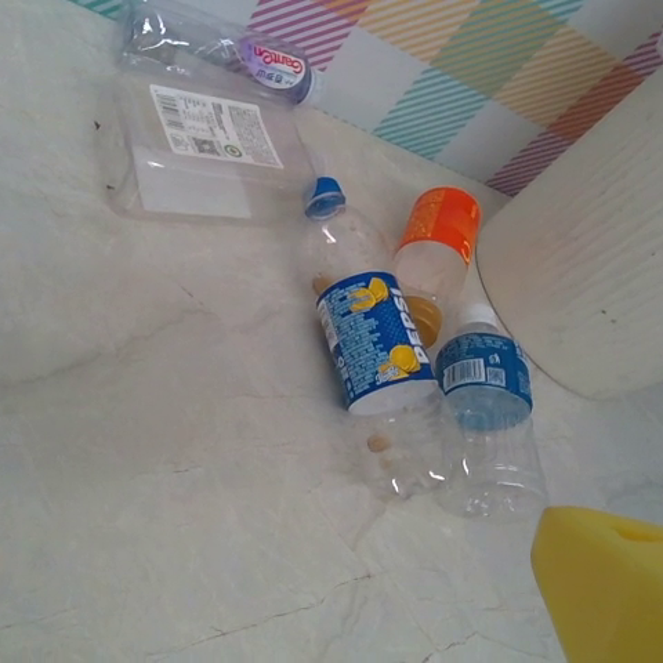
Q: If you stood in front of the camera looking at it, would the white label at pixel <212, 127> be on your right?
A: Yes
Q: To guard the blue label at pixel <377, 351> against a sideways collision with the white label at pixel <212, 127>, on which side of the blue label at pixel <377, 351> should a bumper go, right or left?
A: Left
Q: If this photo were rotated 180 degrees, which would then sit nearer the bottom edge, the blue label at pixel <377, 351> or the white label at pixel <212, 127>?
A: The white label
